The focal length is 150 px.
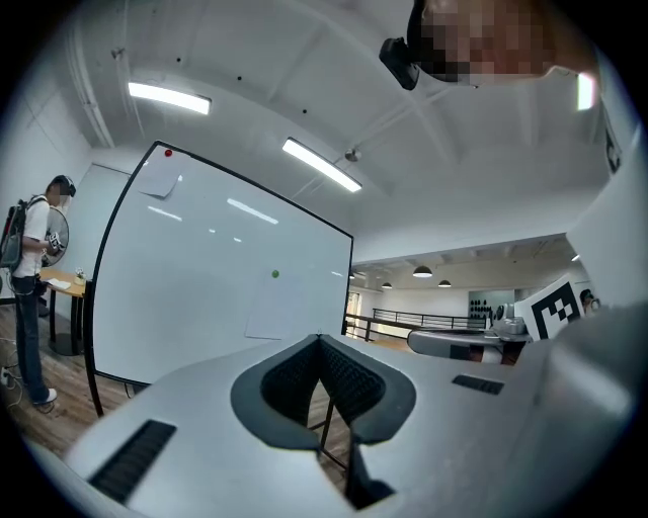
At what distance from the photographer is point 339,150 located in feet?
7.417

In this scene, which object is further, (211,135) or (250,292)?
(211,135)

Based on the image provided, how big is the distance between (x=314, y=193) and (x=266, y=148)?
1.329m

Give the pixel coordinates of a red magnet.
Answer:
(168, 154)

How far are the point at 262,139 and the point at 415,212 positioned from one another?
293.6 centimetres

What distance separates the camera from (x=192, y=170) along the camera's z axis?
1.388ft

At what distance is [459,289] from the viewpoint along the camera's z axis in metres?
4.397

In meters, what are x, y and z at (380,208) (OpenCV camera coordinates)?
(1.249, -1.112, 3.202)

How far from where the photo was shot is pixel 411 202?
8.605ft

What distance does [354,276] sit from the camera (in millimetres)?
4949

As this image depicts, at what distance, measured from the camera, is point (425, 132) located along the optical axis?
5.299 ft

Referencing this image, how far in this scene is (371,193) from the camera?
3.064 meters

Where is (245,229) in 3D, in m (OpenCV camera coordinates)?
(-0.313, -0.118, 0.564)

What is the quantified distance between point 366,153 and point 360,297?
166.68 inches

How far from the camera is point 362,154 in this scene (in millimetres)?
2279

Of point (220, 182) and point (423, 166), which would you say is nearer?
point (220, 182)

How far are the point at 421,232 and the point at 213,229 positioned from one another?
2858 millimetres
